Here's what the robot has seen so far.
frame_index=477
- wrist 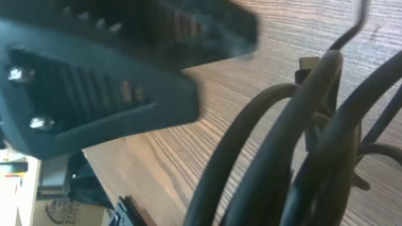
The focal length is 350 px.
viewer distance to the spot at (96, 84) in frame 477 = 11.0 cm.
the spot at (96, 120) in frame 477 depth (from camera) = 11.6 cm.
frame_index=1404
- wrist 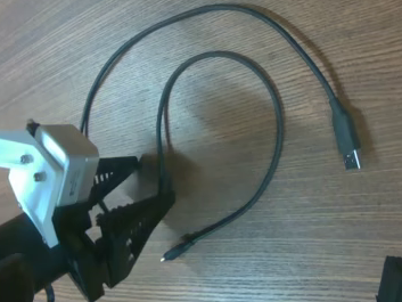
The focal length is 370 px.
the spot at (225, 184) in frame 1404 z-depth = 30.8 cm.
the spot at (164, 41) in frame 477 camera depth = 15.7 cm.
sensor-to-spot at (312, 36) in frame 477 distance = 33.4 cm.
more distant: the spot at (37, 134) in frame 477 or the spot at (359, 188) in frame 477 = The spot at (359, 188) in frame 477.
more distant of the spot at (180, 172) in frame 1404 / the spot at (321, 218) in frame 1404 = The spot at (180, 172) in frame 1404.
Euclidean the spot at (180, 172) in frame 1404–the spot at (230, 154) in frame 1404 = 5.5 cm.
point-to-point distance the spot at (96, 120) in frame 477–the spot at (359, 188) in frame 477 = 23.6 cm.
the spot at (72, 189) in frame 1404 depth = 24.6 cm.
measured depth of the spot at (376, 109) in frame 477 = 27.3 cm.
